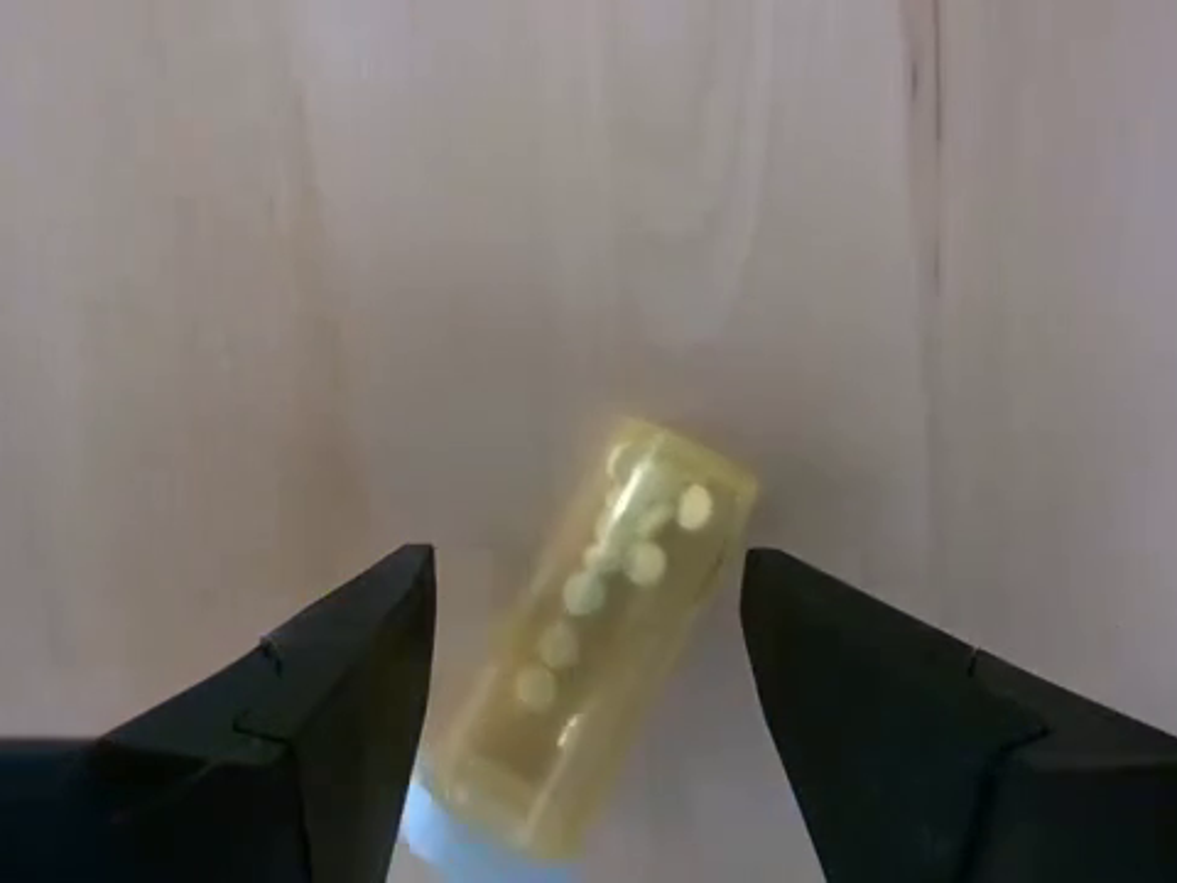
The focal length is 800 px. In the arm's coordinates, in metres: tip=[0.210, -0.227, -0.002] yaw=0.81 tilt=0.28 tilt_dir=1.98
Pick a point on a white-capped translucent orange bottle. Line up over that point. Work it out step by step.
White-capped translucent orange bottle: pixel (518, 764)
Going straight down, the gripper lands at: (602, 582)
Offset right in the image ≈ -0.012 m
Offset up in the image ≈ -0.027 m
Image right, in the arm's axes = (cos(yaw), sin(yaw)) = (cos(0.81), sin(0.81)) = (0.689, 0.724)
Image up, in the arm's axes = (-sin(yaw), cos(yaw)) = (-0.724, 0.689)
Move = offset right * image right + offset up * image up = -0.012 * (0.689, 0.724) + (-0.027) * (-0.724, 0.689) = (0.011, -0.027) m
Goal = tip + move = (0.210, -0.227) + (0.011, -0.027) = (0.221, -0.254) m
Distance to move = sqrt(0.011^2 + (-0.027)^2) = 0.029 m
Lined up already (within 0.02 m)? 0.029 >= 0.02, so no
